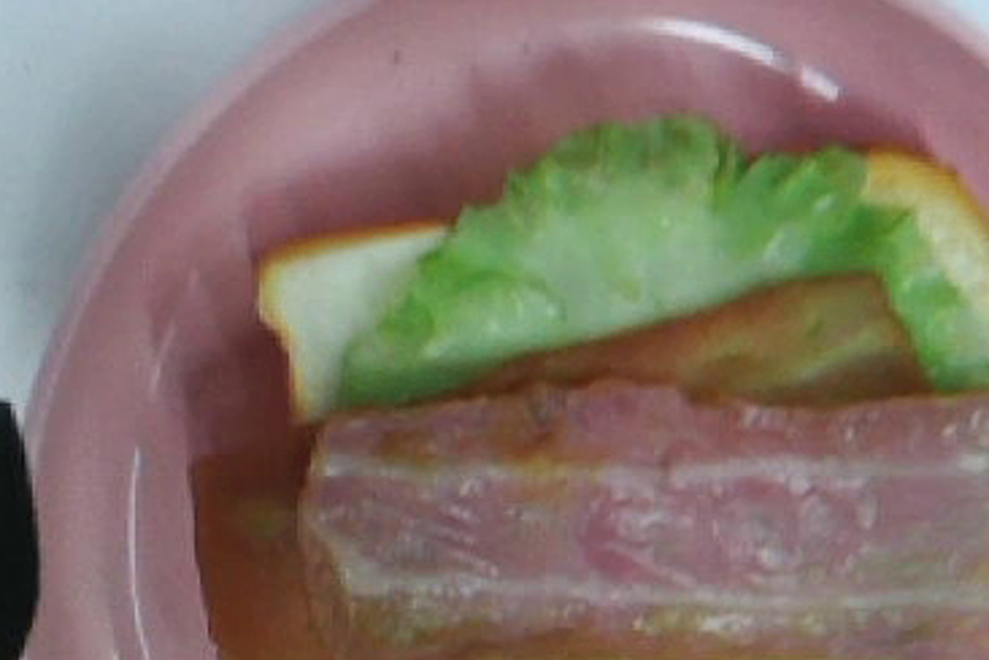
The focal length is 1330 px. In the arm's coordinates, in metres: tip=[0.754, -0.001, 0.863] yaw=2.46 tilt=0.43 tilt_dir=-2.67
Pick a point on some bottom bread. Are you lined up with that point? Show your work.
Bottom bread: pixel (320, 304)
Spot straight below the gripper: (416, 343)
Gap right in the picture ≈ -0.015 m
Gap up in the picture ≈ 0.006 m
Picture right, in the arm's axes = (cos(yaw), sin(yaw)) = (cos(2.46), sin(2.46)) = (-0.777, 0.630)
Picture up, in the arm's axes = (-sin(yaw), cos(yaw)) = (-0.630, -0.777)
Move = gap right · picture right + gap up · picture up = -0.015 · (-0.777, 0.630) + 0.006 · (-0.630, -0.777) = (0.008, -0.014) m
Target = tip + move = (0.754, -0.001) + (0.008, -0.014) = (0.762, -0.015) m
Length of the move = √(0.008² + (-0.014)²) = 0.016 m
Lined up (within 0.02 m)? 0.016 < 0.02, so yes
